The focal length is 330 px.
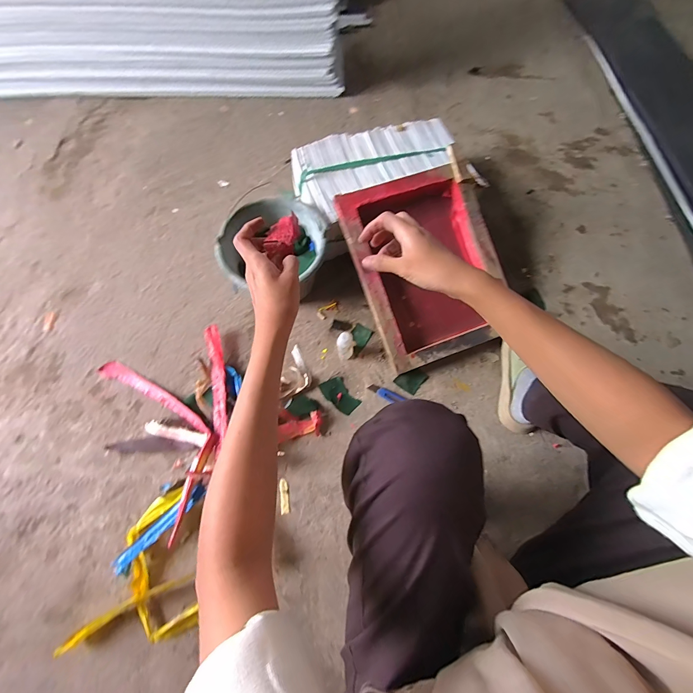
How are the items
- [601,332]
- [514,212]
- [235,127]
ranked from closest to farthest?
1. [601,332]
2. [514,212]
3. [235,127]

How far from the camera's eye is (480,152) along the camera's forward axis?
1.052 metres

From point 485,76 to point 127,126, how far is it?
48.88 inches

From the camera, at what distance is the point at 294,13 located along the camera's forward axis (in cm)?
98.0

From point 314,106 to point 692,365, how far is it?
4.288 feet

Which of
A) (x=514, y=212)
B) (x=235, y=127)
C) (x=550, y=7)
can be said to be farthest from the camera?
(x=550, y=7)

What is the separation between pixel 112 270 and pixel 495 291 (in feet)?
3.206

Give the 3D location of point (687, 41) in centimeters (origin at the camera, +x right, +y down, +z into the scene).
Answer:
(148.0, -132.5, 143.4)

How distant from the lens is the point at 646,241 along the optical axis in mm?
885

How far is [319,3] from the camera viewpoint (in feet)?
3.069

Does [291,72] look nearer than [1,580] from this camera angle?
No

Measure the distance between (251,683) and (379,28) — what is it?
1768mm

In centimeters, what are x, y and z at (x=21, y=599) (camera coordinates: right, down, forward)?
(-59.5, 46.4, 60.5)

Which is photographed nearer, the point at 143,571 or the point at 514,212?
the point at 143,571

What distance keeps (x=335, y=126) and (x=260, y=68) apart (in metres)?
0.334

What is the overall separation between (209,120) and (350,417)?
109.2 cm

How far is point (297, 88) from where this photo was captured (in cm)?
114.6

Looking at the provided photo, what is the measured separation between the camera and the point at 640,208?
0.912 metres

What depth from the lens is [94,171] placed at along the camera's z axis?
41.20 inches

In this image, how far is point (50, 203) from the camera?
1000 mm

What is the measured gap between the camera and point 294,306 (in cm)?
35.5

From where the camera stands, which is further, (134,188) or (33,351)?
(134,188)

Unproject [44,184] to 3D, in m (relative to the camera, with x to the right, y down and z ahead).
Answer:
(-0.940, -0.505, 1.029)
